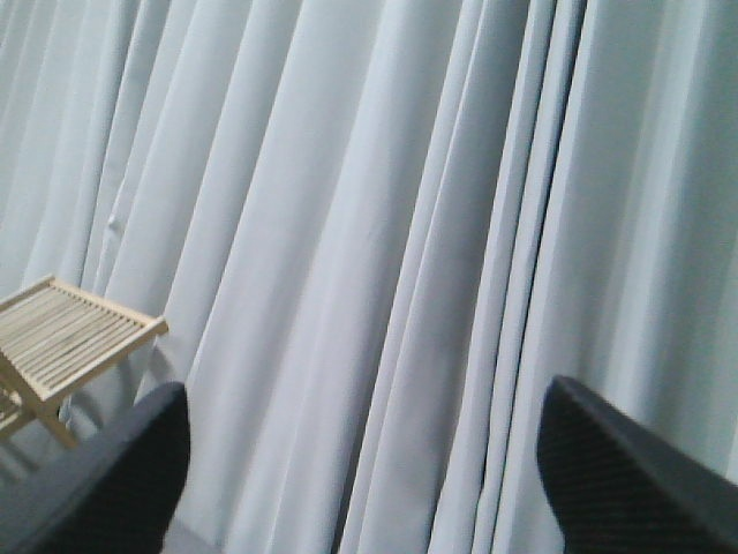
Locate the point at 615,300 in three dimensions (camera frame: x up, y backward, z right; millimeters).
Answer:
(-37, -587, 250)

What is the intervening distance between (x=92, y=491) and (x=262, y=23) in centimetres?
94.0

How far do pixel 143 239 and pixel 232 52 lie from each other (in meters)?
0.374

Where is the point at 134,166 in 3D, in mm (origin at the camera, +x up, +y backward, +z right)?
(193, -1124, -473)

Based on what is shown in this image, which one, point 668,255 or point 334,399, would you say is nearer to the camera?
point 668,255

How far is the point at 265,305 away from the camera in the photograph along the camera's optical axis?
0.847 metres

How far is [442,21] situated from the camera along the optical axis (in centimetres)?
74.8

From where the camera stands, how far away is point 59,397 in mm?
786

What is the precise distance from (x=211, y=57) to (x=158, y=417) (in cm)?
103.6

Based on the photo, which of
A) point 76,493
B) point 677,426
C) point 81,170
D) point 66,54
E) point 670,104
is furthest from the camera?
point 66,54

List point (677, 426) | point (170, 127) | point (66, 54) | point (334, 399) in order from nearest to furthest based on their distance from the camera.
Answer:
point (677, 426), point (334, 399), point (170, 127), point (66, 54)

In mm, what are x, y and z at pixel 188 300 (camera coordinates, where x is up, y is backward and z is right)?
(-59, -927, -303)

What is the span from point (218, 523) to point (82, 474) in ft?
2.754

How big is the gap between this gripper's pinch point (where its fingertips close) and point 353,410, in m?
0.631

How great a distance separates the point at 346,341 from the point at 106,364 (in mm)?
372

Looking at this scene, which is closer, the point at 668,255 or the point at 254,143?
the point at 668,255

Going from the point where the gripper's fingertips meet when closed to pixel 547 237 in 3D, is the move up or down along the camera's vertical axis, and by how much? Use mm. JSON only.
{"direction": "up", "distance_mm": 61}

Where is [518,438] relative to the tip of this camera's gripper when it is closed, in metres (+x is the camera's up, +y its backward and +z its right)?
(-0.144, -0.458, 0.146)

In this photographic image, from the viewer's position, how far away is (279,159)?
2.820ft

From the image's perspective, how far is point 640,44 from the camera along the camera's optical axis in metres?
0.608

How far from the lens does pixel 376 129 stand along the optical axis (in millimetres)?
743

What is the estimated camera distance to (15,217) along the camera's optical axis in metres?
1.385

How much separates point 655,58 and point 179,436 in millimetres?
655

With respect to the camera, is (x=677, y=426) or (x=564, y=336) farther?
(x=564, y=336)

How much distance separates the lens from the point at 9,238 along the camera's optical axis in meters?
1.380

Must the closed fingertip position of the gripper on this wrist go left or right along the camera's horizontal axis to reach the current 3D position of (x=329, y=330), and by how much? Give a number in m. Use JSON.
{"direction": "left", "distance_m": 0.060}

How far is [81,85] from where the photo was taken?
4.260ft
